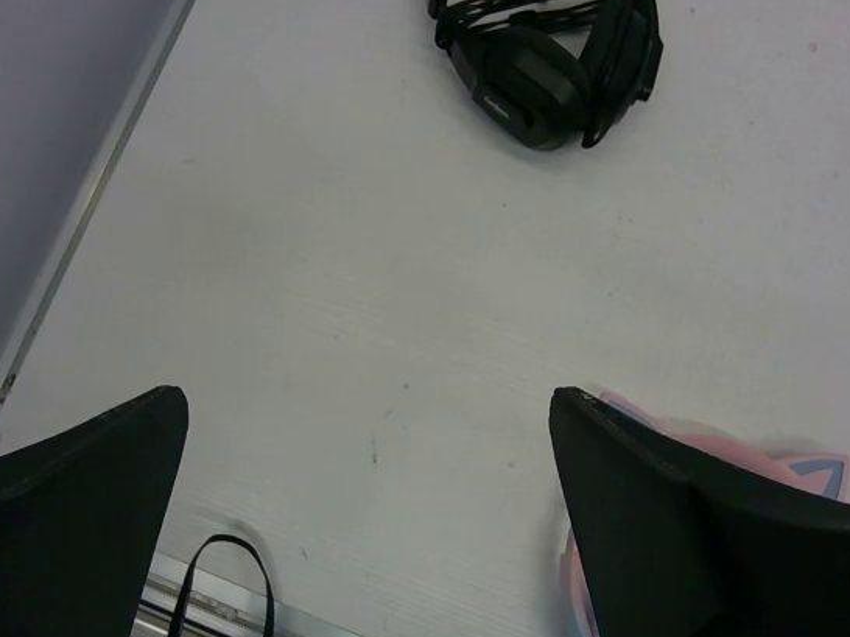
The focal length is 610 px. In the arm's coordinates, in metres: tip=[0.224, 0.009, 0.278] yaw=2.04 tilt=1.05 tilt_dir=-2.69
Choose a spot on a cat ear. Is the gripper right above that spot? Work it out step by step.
Cat ear: at (824, 472)
Where the gripper would land: (377, 420)
Gap right in the image ≈ 0.299 m
Gap up in the image ≈ -0.038 m
Image right, in the arm's axes = (cos(yaw), sin(yaw)) = (cos(2.04), sin(2.04)) = (-0.452, 0.892)
Image up, in the arm's axes = (-sin(yaw), cos(yaw)) = (-0.892, -0.452)
Move = gap right × image right + gap up × image up = 0.299 × (-0.452, 0.892) + (-0.038) × (-0.892, -0.452) = (-0.101, 0.284) m
New position = tip + move = (0.224, 0.009) + (-0.101, 0.284) = (0.123, 0.293) m
Distance to move = √((-0.101)² + 0.284²) = 0.301 m
Lined up (within 0.02 m)? 0.301 ≥ 0.02, so no
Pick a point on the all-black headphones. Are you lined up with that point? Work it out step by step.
All-black headphones: at (544, 94)
Where the gripper would land: (377, 420)
Gap right in the image ≈ 0.110 m
Gap up in the image ≈ 0.208 m
Image right, in the arm's axes = (cos(yaw), sin(yaw)) = (cos(2.04), sin(2.04)) = (-0.452, 0.892)
Image up, in the arm's axes = (-sin(yaw), cos(yaw)) = (-0.892, -0.452)
Move = gap right × image right + gap up × image up = 0.110 × (-0.452, 0.892) + 0.208 × (-0.892, -0.452) = (-0.235, 0.004) m
New position = tip + move = (0.224, 0.009) + (-0.235, 0.004) = (-0.011, 0.013) m
Distance to move = √((-0.235)² + 0.004²) = 0.235 m
Lined up (within 0.02 m)? 0.235 ≥ 0.02, so no
